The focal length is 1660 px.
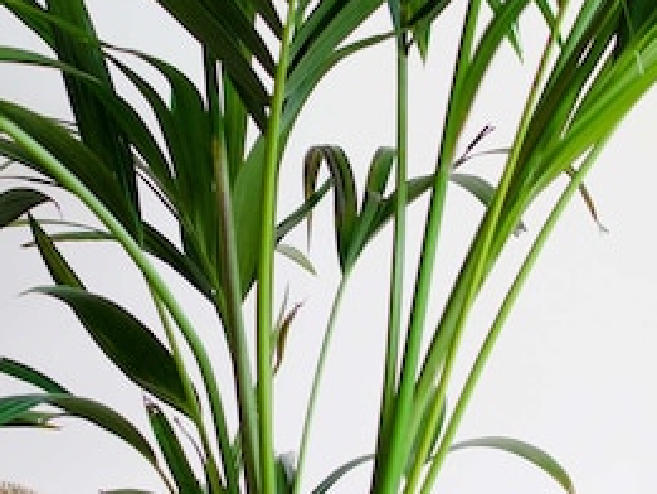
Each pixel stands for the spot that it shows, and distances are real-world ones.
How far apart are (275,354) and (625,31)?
0.98 feet

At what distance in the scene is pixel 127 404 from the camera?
4.29ft

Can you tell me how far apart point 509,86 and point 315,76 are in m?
0.46

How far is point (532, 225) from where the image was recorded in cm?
138

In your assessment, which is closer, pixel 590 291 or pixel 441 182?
pixel 441 182

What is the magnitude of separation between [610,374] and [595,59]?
1.63 feet

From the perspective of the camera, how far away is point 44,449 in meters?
1.29

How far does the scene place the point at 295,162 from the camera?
1318 millimetres

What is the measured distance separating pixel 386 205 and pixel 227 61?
178 millimetres

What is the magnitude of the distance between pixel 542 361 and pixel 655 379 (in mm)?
88

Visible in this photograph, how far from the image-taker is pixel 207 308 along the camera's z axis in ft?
4.32

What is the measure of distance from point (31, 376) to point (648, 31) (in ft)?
1.41

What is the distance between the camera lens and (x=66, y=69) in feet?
2.91

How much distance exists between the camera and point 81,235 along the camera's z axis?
3.41 ft

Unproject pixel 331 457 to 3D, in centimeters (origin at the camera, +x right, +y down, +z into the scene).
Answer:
(0, 16, 132)

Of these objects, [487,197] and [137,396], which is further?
[137,396]

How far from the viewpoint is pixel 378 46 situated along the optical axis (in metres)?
1.35

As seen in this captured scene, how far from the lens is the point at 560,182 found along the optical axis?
1.37 metres

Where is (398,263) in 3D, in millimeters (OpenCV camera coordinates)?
(38, 9, 945)

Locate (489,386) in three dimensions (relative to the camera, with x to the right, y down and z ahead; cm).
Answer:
(12, 11, 133)

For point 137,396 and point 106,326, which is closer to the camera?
point 106,326
